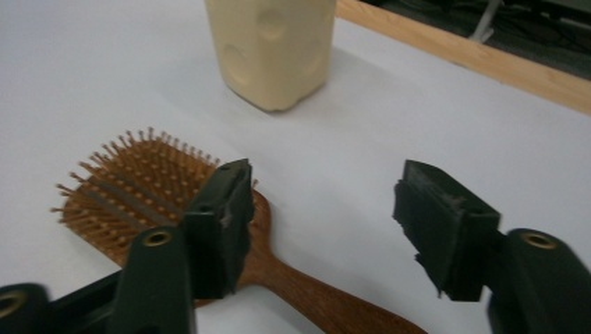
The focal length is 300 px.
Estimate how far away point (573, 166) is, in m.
0.23
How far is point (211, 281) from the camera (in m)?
0.07
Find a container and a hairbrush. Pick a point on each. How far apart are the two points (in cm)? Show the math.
Container: at (272, 34), depth ≈ 20.5 cm
Hairbrush: at (151, 171), depth ≈ 19.4 cm
Gap in the image plane ≈ 12.1 cm
Depth gap = 20.5 - 19.4 = 1.1 cm
Total distance = sqrt(gap in the image plane^2 + depth gap^2) = sqrt(12.1^2 + 1.1^2) = 12.1 cm
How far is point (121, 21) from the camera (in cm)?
37.1
